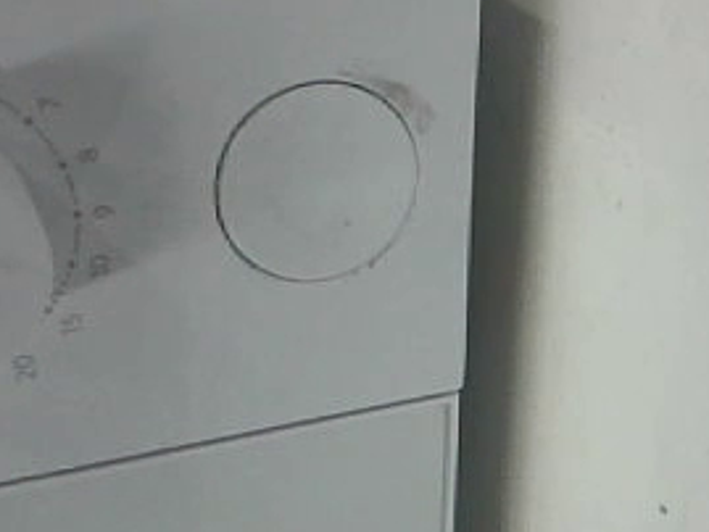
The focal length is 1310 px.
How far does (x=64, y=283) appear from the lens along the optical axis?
21.2 cm

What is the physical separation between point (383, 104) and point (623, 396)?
0.063 metres

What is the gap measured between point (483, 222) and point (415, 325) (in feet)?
0.108

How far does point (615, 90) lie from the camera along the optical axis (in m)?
0.211

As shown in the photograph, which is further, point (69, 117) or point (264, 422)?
point (264, 422)

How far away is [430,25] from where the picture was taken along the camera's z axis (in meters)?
0.217

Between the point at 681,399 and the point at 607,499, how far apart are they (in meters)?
0.031

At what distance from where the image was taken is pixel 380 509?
10.01 inches

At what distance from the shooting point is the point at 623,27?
0.682 feet

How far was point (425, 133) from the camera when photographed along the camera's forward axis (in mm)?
223

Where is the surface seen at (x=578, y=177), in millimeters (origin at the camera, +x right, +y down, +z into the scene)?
(39, -15, 225)

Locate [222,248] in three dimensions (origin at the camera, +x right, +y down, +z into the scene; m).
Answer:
(-0.021, -0.003, 0.219)

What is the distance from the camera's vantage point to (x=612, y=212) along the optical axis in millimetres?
215

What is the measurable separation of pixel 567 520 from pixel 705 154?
79mm

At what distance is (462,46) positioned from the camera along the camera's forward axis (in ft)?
0.721

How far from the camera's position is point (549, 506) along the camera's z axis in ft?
0.793

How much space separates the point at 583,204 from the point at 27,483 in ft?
0.344

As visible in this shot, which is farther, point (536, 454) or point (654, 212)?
point (536, 454)

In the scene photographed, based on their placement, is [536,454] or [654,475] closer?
[654,475]

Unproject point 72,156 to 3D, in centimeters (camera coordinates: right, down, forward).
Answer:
(-4.2, -1.6, 20.5)
